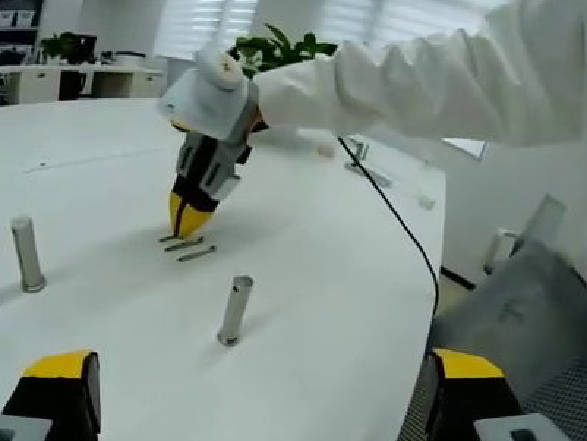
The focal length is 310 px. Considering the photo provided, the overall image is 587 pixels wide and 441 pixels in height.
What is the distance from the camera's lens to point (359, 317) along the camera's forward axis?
0.316 metres

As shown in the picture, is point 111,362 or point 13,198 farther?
point 13,198

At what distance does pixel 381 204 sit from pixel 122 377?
640mm

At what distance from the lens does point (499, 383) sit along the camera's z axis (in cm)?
7.6

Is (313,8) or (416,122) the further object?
(313,8)

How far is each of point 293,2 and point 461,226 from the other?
2445 millimetres

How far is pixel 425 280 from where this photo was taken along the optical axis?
43.5cm

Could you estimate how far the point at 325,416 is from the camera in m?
0.196

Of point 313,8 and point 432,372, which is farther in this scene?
point 313,8

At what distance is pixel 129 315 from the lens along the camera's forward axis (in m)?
0.218

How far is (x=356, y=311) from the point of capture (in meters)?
0.324

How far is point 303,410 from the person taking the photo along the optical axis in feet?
0.644

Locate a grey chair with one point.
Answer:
(530, 305)

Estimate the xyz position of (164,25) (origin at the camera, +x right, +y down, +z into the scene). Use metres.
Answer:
(-1.630, -2.610, 3.268)

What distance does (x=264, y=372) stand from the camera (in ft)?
0.713

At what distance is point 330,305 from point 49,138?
2.041 ft

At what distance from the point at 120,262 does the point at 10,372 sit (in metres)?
0.158

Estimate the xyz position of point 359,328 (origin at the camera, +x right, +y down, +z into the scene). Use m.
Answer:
(0.069, 0.109, 0.298)
